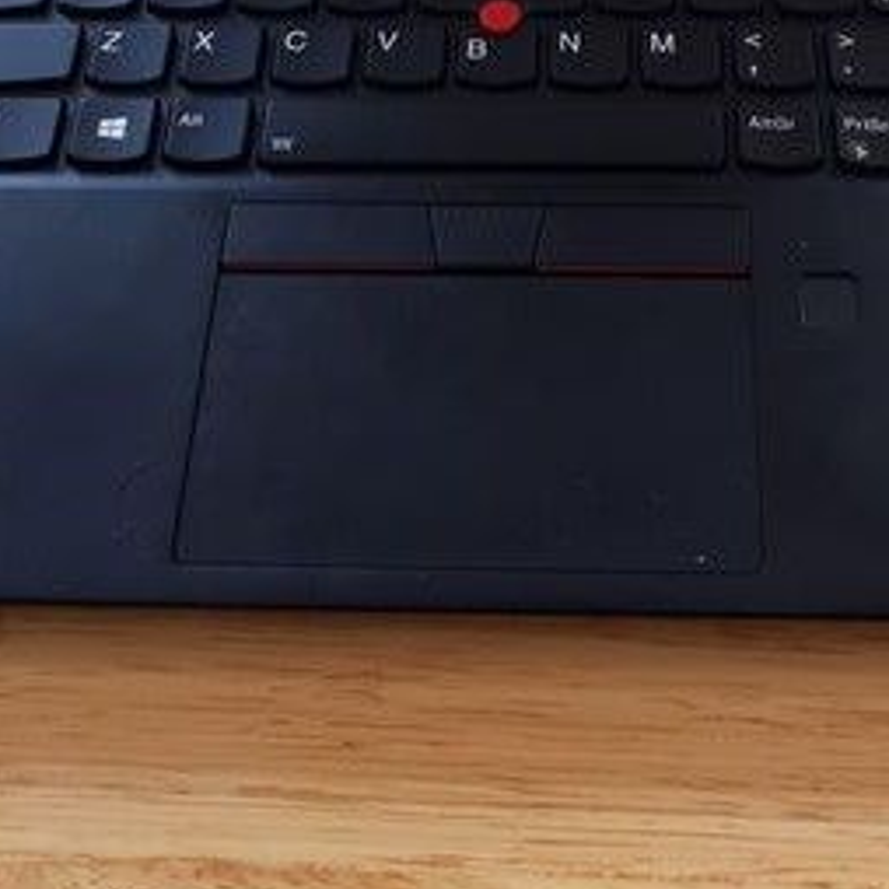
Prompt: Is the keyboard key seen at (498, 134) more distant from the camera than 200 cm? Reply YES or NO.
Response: NO

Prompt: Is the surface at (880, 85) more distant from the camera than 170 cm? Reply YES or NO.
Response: NO

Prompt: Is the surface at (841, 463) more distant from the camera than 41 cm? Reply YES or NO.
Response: YES

